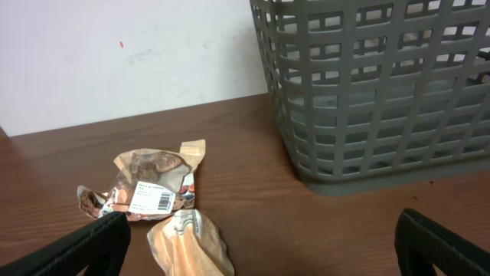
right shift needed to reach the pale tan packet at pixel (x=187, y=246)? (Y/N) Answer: N.
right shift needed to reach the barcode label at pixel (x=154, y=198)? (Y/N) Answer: N.
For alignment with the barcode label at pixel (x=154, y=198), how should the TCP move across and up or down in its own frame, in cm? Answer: Left 11.3 cm and down 12.7 cm.
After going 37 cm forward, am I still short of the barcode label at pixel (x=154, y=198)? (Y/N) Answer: N.
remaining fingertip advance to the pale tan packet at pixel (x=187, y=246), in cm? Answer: 8.4 cm.
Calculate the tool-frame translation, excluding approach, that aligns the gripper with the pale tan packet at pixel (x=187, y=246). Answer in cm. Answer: Left 5.1 cm and down 11.0 cm.
